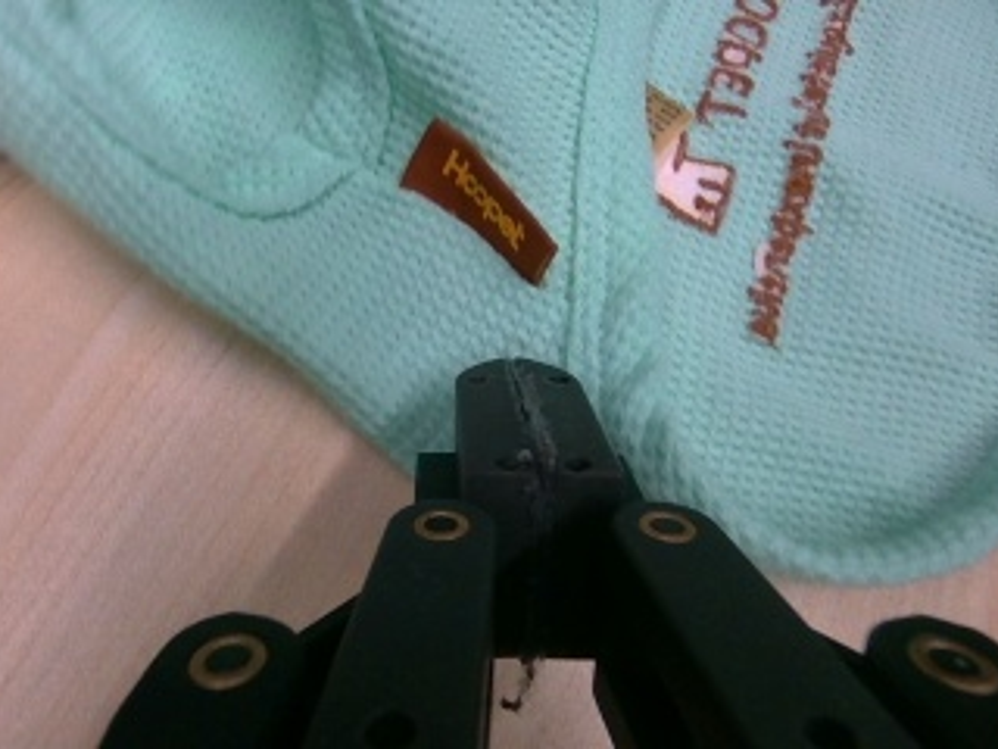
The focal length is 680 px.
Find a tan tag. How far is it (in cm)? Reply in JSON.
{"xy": [450, 176], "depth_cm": 10.3}
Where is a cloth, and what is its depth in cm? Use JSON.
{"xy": [818, 304], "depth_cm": 12.9}
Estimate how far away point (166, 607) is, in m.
0.104
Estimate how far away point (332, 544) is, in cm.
10.9
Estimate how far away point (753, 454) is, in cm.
11.5
